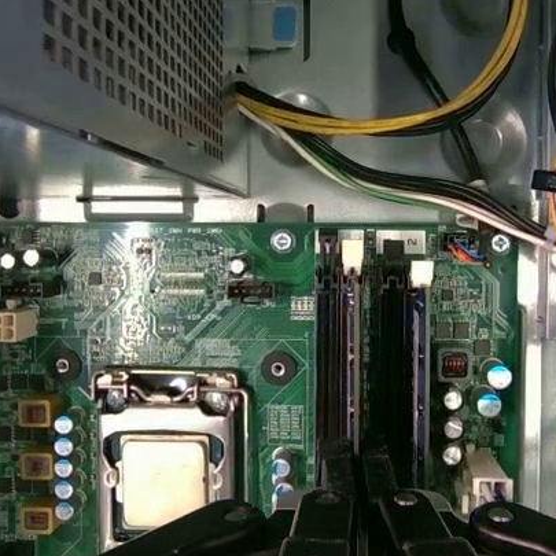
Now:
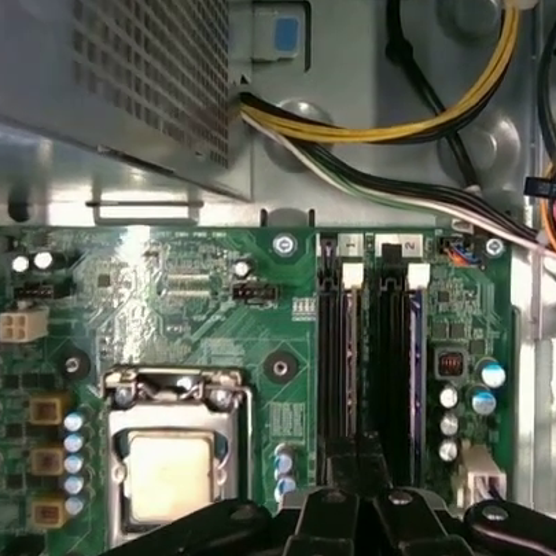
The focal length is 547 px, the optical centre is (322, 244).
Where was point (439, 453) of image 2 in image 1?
[443, 457]
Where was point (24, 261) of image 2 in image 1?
[11, 258]
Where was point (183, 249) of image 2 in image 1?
[176, 245]
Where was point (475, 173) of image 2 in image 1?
[480, 167]
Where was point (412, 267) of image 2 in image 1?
[415, 264]
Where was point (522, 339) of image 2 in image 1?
[528, 339]
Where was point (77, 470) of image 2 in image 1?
[68, 474]
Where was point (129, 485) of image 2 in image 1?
[122, 490]
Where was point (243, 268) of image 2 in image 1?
[239, 265]
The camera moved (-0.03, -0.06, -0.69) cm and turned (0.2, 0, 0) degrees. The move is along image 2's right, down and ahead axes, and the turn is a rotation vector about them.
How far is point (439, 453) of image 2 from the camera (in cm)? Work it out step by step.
Match in image 1: (443, 457)
Lens distortion: small
Corrected for the turn = (443, 457) rotated by (-0.2, 0, 0) degrees = (443, 459)
Disparity in y = 459 - 453 = 6 px, too small to triangulate
Depth ~ 17.9 cm
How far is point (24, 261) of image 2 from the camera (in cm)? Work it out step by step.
Match in image 1: (11, 258)
Lens distortion: small
Corrected for the turn = (11, 258) rotated by (-0.2, 0, 0) degrees = (11, 260)
Disparity in x = 11 - 24 = -13 px
Pixels from centre = 11 - 322 = -311 px
Depth = (focal length * move right - pixels from centre * move ahead) / disparity = (547 * (-0.03) - (-311) * (-0.69)) / (-13) = (-16.41 - 214.59) / (-13) = -231 / (-13) = 17.8 cm
